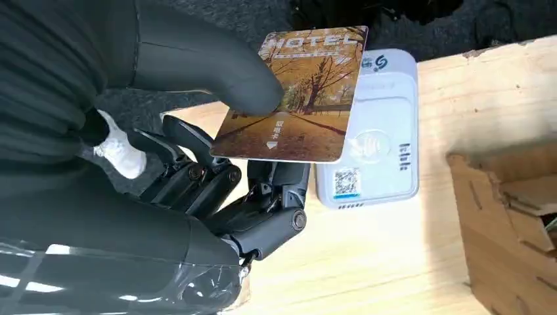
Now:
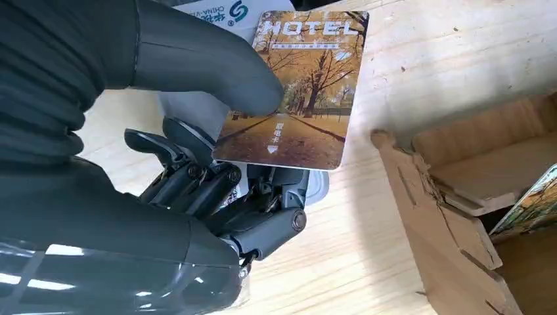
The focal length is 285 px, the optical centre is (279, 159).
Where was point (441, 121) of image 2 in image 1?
[498, 151]
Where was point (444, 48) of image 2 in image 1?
[507, 99]
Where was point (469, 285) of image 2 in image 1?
[523, 267]
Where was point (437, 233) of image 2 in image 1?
[499, 229]
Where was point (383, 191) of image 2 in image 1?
[449, 199]
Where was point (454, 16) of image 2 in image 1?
[517, 78]
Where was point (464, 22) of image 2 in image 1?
[525, 82]
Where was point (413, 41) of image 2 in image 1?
[486, 91]
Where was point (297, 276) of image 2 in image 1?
[374, 259]
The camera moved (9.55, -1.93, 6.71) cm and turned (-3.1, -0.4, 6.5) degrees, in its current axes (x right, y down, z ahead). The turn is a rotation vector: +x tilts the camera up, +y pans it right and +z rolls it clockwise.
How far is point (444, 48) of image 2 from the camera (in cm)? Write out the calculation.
Same point in image 1: (507, 99)
Lens distortion: small
Corrected for the turn = (507, 99) rotated by (3.1, 0.4, -6.5) degrees = (505, 56)
Shift in x = 505 − 444 = 61 px
Pixels from centre = 505 − 279 = 226 px
Depth = (focal length × move right − pixels from centre × move ahead) ÷ shift = (285 × 9.55 − 226 × 6.71) ÷ 61 = (2721.75 − 1516.46) ÷ 61 = 1205.29 ÷ 61 = 19.8 cm
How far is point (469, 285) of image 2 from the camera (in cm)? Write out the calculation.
Same point in image 1: (523, 267)
Lens distortion: small
Corrected for the turn = (523, 267) rotated by (3.1, 0.4, -6.5) degrees = (532, 222)
Shift in x = 532 − 469 = 63 px
Pixels from centre = 532 − 279 = 253 px
Depth = (focal length × move right − pixels from centre × move ahead) ÷ shift = (285 × 9.55 − 253 × 6.71) ÷ 63 = (2721.75 − 1697.63) ÷ 63 = 1024.12 ÷ 63 = 16.3 cm
